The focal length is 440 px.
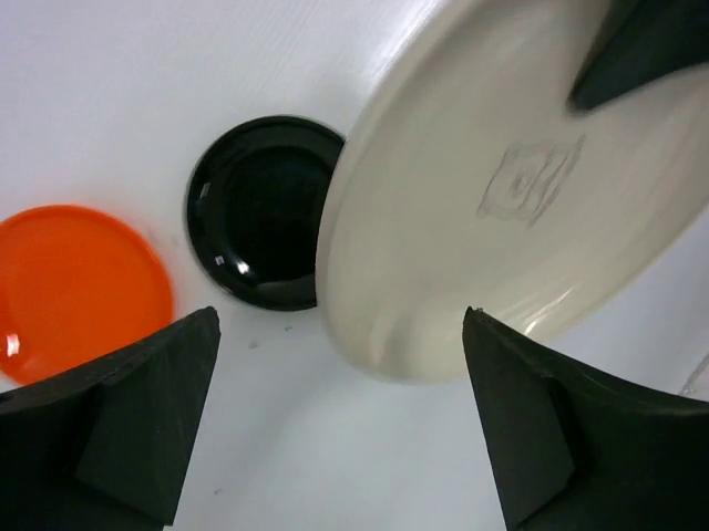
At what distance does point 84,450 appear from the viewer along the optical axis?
78 mm

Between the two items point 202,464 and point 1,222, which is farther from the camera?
point 202,464

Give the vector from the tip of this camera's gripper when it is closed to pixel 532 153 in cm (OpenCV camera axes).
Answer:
(7.4, -6.2, 1.8)

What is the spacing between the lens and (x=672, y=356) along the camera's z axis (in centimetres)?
40.0

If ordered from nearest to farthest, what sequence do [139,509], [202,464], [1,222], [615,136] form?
[139,509] → [615,136] → [1,222] → [202,464]

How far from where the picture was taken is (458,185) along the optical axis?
16.0 cm

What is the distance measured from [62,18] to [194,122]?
0.114m

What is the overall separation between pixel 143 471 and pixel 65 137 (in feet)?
1.049

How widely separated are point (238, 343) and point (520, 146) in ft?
0.913

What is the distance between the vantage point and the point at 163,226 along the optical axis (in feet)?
1.122

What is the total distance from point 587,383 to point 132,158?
1.142ft

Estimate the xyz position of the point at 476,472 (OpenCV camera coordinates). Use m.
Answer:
(0.109, 0.191, 0.397)

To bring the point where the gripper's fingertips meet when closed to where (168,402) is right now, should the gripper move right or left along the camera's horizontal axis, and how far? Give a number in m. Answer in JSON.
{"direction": "left", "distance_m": 0.043}

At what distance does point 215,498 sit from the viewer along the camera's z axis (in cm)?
37.9

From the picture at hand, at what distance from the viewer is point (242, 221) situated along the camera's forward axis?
34.1 centimetres

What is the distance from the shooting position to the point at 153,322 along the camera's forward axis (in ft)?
1.139

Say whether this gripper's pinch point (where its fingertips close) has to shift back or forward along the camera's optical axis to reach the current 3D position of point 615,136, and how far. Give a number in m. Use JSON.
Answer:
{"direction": "forward", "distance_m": 0.031}

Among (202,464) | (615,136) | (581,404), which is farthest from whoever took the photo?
(202,464)

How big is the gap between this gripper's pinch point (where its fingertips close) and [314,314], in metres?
0.219

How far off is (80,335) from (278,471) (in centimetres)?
20.1

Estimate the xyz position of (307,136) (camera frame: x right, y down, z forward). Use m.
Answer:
(-0.039, -0.099, 0.332)

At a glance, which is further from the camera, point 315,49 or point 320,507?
point 320,507

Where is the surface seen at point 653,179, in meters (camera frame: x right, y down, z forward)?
(0.139, -0.041, 0.203)

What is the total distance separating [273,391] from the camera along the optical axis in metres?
0.370

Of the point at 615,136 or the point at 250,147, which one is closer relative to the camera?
the point at 615,136

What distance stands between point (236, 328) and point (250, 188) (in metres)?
0.115

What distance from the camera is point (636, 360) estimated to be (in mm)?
397
